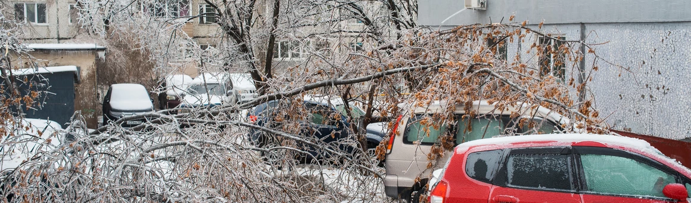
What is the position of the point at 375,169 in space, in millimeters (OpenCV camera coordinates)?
(378, 849, 7523)

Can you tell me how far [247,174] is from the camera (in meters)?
5.76

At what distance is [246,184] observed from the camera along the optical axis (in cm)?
563

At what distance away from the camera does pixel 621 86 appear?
9578 mm

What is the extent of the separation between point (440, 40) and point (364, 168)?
6.80 feet

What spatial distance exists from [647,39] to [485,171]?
17.4 feet

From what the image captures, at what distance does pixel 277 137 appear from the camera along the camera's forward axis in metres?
7.71

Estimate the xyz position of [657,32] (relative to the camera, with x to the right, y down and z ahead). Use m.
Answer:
(4.61, -1.02, 8.84)

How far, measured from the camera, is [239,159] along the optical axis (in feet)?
18.7

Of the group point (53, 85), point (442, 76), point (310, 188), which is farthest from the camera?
point (53, 85)

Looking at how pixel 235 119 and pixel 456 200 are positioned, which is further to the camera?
pixel 235 119

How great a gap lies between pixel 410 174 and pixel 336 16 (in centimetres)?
422

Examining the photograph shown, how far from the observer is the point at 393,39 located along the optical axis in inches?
330

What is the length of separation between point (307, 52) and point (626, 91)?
5.21 metres

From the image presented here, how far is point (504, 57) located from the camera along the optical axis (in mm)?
13039

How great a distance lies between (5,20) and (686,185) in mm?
7958

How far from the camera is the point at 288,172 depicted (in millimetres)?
7133

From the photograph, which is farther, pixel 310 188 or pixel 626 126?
pixel 626 126

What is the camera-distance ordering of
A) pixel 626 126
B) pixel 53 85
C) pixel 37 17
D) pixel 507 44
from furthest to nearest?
pixel 37 17
pixel 53 85
pixel 507 44
pixel 626 126

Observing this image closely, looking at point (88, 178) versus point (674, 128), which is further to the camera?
point (674, 128)

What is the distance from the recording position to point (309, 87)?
23.2ft

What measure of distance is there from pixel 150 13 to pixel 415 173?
575 centimetres

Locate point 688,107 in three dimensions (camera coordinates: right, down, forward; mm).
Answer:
(4729, 78, 8250)
